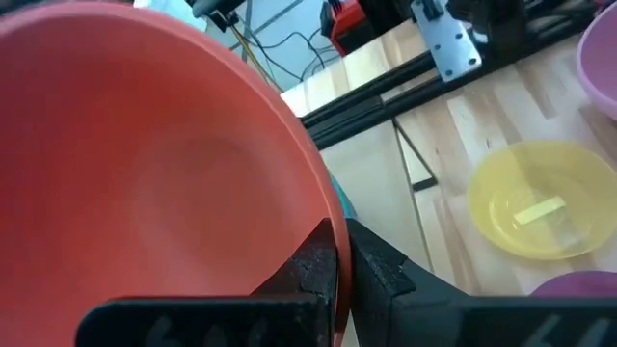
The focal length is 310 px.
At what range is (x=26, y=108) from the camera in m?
0.116

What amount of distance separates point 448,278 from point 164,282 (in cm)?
30.7

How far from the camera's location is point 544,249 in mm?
307

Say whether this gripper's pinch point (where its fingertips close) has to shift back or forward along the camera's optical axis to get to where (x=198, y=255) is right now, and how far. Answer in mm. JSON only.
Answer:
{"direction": "forward", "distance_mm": 35}

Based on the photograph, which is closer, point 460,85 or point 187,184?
point 187,184

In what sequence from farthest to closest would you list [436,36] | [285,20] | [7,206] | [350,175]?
[285,20] > [436,36] > [350,175] > [7,206]

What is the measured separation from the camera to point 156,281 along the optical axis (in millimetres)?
143

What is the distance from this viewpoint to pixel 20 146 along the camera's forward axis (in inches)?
4.86

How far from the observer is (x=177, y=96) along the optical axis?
4.66 inches

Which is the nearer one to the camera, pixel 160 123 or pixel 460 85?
pixel 160 123

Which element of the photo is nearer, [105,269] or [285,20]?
[105,269]

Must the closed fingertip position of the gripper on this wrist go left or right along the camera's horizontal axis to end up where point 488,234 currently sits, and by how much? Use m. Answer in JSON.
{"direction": "right", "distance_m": 0.181}

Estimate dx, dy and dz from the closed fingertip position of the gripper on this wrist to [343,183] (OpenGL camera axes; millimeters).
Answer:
(20, 12, -184)

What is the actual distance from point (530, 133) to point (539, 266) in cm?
15.0

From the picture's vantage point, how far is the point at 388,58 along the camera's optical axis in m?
0.525

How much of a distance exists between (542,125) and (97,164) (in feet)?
1.381

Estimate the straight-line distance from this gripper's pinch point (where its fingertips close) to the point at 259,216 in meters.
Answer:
0.039

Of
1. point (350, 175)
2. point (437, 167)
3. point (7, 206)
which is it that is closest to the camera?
point (7, 206)

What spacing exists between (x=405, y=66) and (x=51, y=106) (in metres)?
0.455

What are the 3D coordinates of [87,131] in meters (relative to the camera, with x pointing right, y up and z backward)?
(-0.094, 0.019, -0.129)

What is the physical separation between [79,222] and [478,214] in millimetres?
364

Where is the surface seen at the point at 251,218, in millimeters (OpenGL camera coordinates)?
(-26, -18, -134)

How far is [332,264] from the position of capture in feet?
0.236

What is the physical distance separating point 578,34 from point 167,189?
0.479 metres

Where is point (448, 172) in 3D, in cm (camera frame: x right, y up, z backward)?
(17.4, 0.6, -39.4)

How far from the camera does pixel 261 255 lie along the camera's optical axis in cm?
13.3

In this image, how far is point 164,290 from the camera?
0.467 feet
